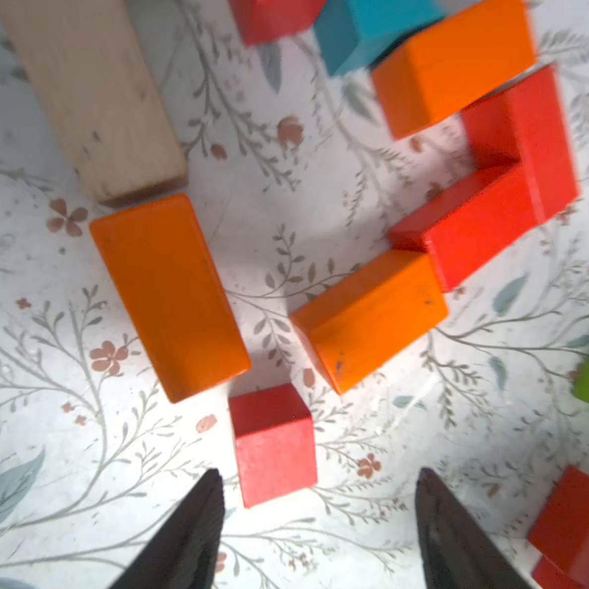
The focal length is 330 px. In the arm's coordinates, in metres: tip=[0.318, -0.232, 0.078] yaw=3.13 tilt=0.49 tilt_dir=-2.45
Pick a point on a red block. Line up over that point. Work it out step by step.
Red block: at (272, 421)
Where the gripper would land: (284, 425)
Offset right in the picture ~ -0.003 m
Offset up in the picture ~ 0.000 m
Picture right, in the arm's axes = (cos(yaw), sin(yaw)) = (cos(3.13), sin(3.13)) = (-1.000, 0.012)
Picture up, in the arm's axes = (-sin(yaw), cos(yaw)) = (-0.012, -1.000)
Move = offset right * picture right + offset up * picture up = -0.003 * (-1.000, 0.012) + 0.000 * (-0.012, -1.000) = (0.003, 0.000) m
New position = tip + move = (0.318, -0.232) + (0.003, 0.000) = (0.321, -0.232) m
Distance to move = sqrt(0.003**2 + 0.000**2) = 0.003 m
Lined up before moving (within 0.02 m)? 0.003 < 0.02, so yes
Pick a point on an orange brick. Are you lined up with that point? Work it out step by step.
Orange brick: at (150, 242)
Where the gripper would land: (284, 425)
Offset right in the picture ~ -0.040 m
Offset up in the picture ~ 0.064 m
Picture right, in the arm's axes = (cos(yaw), sin(yaw)) = (cos(3.13), sin(3.13)) = (-1.000, 0.012)
Picture up, in the arm's axes = (-sin(yaw), cos(yaw)) = (-0.012, -1.000)
Move = offset right * picture right + offset up * picture up = -0.040 * (-1.000, 0.012) + 0.064 * (-0.012, -1.000) = (0.039, -0.064) m
New position = tip + move = (0.318, -0.232) + (0.039, -0.064) = (0.357, -0.296) m
Distance to move = sqrt(0.039**2 + (-0.064)**2) = 0.075 m
Lined up (within 0.02 m)? 0.075 >= 0.02, so no
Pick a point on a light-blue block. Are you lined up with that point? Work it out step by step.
Light-blue block: at (358, 27)
Where the gripper would land: (284, 425)
Offset right in the picture ~ 0.027 m
Offset up in the picture ~ 0.130 m
Picture right, in the arm's axes = (cos(yaw), sin(yaw)) = (cos(3.13), sin(3.13)) = (-1.000, 0.012)
Picture up, in the arm's axes = (-sin(yaw), cos(yaw)) = (-0.012, -1.000)
Move = offset right * picture right + offset up * picture up = 0.027 * (-1.000, 0.012) + 0.130 * (-0.012, -1.000) = (-0.029, -0.130) m
New position = tip + move = (0.318, -0.232) + (-0.029, -0.130) = (0.289, -0.362) m
Distance to move = sqrt((-0.029)**2 + (-0.130)**2) = 0.133 m
Lined up (within 0.02 m)? 0.133 >= 0.02, so no
